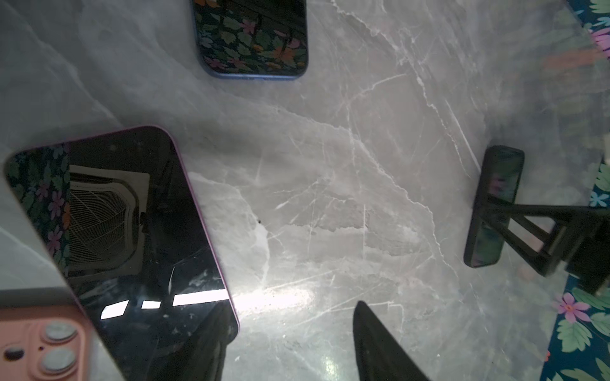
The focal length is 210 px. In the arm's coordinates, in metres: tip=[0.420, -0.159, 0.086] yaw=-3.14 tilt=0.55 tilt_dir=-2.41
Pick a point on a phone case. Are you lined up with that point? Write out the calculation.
Phone case: at (45, 335)
Where the gripper would land: (250, 255)
Gap right in the picture ≈ -0.113 m
Gap up in the picture ≈ -0.024 m
Picture right, in the arm's axes = (cos(yaw), sin(yaw)) = (cos(-3.14), sin(-3.14)) = (-1.000, -0.002)
Picture up, in the arm's axes = (-sin(yaw), cos(yaw)) = (0.002, -1.000)
Move = gap right · picture right + gap up · picture up = -0.113 · (-1.000, -0.002) + (-0.024) · (0.002, -1.000) = (0.113, 0.024) m
Target = tip + move = (0.420, -0.159) + (0.113, 0.024) = (0.533, -0.135) m
Distance to move = √(0.113² + 0.024²) = 0.116 m
Lined up (within 0.02 m)? 0.116 ≥ 0.02, so no
